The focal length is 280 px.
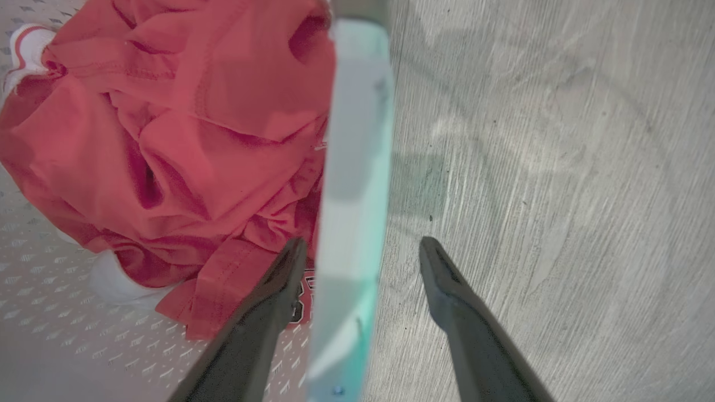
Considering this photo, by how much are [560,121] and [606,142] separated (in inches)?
1.40

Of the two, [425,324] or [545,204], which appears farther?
[425,324]

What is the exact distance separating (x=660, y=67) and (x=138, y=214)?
13.66 inches

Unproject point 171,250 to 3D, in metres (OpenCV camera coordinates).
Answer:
(-0.128, 0.034, 0.191)

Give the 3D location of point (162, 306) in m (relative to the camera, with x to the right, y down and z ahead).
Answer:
(-0.138, 0.075, 0.195)

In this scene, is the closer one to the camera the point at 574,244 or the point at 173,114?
the point at 173,114

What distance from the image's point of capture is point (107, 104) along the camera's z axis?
0.162 m

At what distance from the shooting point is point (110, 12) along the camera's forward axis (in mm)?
159

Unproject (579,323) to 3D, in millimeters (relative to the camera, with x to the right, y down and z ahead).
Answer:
(181, 100, 222)

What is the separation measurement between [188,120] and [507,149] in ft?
0.684

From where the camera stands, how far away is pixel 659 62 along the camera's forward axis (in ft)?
0.556

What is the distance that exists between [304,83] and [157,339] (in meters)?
0.196

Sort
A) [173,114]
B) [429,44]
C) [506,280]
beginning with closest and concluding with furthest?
1. [173,114]
2. [429,44]
3. [506,280]

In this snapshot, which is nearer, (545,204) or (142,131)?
(142,131)

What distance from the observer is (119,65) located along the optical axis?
15.0 cm

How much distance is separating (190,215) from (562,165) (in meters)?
0.254

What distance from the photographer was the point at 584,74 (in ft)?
0.594

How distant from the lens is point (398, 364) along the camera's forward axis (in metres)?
0.256

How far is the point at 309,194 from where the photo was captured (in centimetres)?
18.3

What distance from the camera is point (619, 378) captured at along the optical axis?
0.225 metres

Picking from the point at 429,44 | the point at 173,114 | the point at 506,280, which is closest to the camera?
the point at 173,114

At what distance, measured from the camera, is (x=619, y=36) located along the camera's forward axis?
0.170 m

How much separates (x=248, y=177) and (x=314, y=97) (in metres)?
0.058
